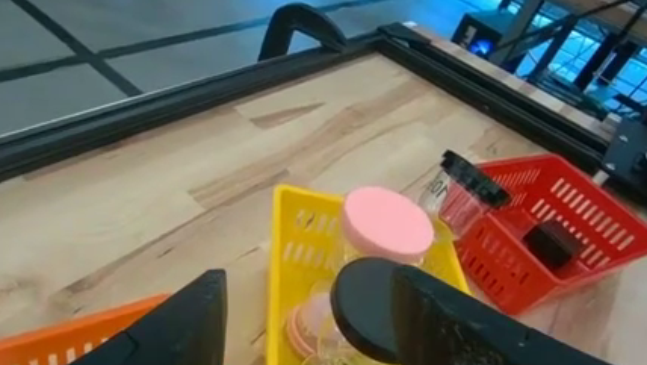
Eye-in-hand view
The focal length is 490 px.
Q1. Would you say point column 614, row 94 or the pink-capped cylinder at pixel column 389, row 223 is farther from the camera?
A1. point column 614, row 94

Q2. Would you say point column 443, row 103 or point column 600, row 87 is farther from the camera?
A2. point column 600, row 87

Q3. Would you say point column 266, row 196 or point column 511, row 184 is farther from the camera?
A3. point column 511, row 184

Q4. Would you say point column 219, row 96 or point column 529, row 134 is farther from the camera?
A4. point column 529, row 134

